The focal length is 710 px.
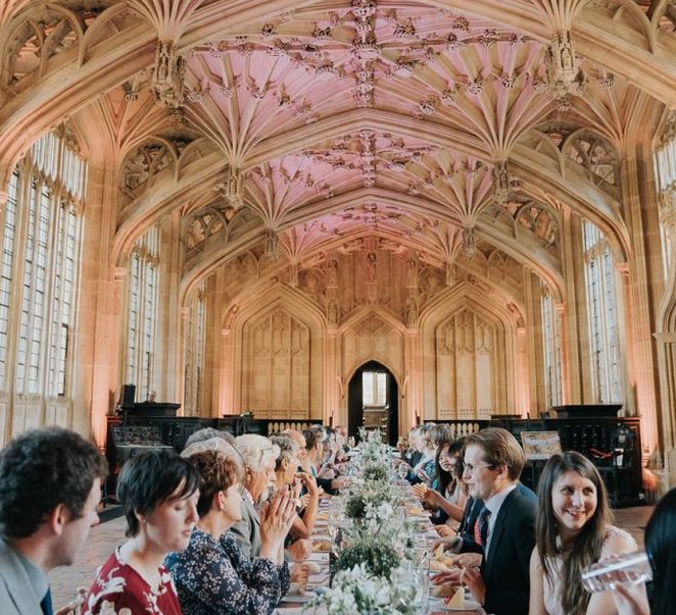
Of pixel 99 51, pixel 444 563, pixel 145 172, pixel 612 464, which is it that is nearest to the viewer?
pixel 444 563

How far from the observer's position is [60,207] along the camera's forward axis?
12761 mm

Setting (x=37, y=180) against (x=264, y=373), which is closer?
(x=37, y=180)

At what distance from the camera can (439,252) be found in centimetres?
2225

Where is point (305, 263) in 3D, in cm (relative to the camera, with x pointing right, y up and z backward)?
(-108, 147, -2371)

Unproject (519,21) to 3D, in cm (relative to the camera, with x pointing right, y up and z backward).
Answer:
(259, 409, -1016)

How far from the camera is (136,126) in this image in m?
14.1

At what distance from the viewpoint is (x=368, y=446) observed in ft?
24.4

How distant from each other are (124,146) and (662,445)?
38.2ft

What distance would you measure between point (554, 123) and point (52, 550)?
14519 millimetres

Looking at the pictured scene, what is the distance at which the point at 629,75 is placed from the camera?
34.0 ft

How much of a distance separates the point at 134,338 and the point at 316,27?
8.12 metres

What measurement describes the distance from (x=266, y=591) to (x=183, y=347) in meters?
16.7

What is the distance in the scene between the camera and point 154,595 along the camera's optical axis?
2090mm

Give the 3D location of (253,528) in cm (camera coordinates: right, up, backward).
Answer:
(-42, -111, -357)

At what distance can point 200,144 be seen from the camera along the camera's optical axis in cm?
1540

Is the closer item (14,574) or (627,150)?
(14,574)

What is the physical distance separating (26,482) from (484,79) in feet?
43.1

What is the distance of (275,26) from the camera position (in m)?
11.7

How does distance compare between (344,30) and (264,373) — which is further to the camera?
(264,373)

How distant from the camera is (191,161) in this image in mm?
15390

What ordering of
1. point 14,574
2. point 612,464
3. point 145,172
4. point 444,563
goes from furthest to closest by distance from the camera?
point 145,172 > point 612,464 > point 444,563 > point 14,574

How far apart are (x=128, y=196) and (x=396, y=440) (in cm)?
1331
